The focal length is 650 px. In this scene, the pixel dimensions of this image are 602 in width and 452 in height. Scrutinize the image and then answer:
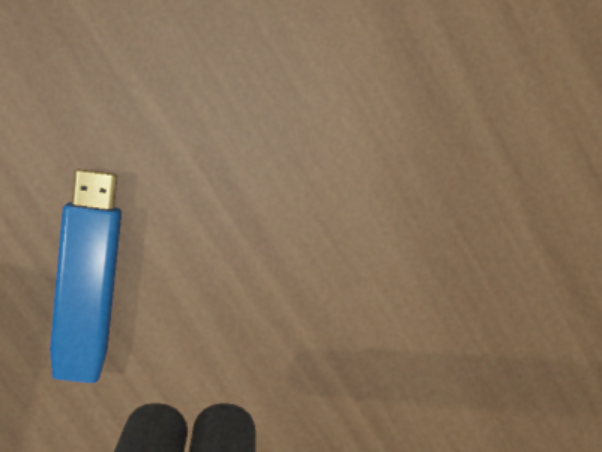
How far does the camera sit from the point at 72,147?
0.13 meters

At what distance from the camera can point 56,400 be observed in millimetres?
136

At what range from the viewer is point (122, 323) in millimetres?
135

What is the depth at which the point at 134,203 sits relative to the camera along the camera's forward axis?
13.1cm

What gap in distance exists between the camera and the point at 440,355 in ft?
0.47

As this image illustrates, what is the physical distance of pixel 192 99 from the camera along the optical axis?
0.421 ft

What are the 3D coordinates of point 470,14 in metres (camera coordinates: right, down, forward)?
(0.034, -0.042, 0.131)

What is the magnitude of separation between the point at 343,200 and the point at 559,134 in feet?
0.15

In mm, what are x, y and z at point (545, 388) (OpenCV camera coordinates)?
(54, 36, 148)

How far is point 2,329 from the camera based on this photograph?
5.22 inches

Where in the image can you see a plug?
(84,278)

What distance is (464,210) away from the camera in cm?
13.9
